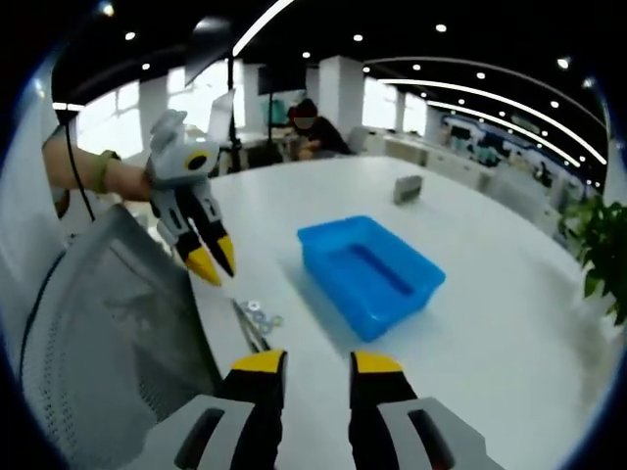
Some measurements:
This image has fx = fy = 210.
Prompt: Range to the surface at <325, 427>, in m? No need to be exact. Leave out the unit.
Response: 0.13

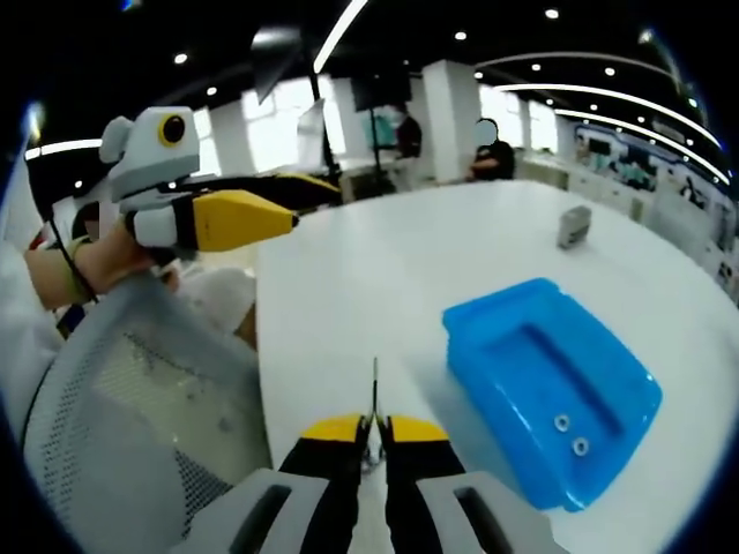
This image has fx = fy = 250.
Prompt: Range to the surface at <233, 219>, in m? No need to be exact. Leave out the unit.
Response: 0.09

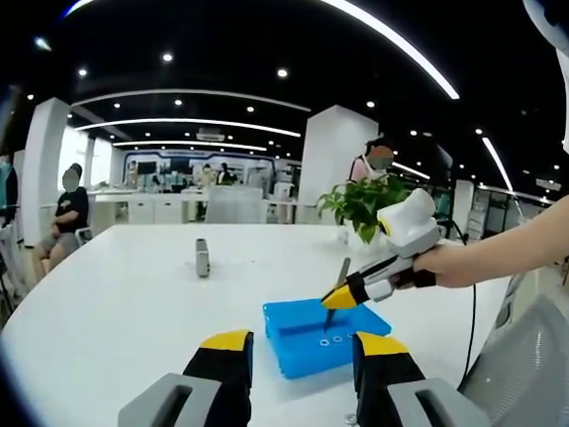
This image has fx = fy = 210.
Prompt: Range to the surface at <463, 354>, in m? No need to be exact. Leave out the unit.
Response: 0.20

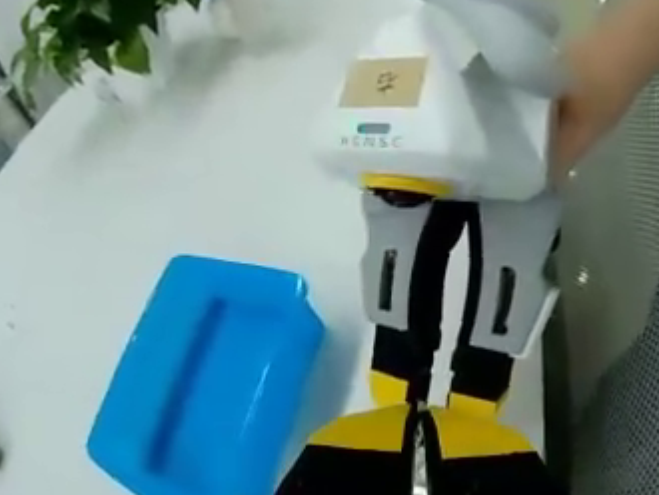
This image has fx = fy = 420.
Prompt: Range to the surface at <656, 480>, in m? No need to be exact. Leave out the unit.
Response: 0.16

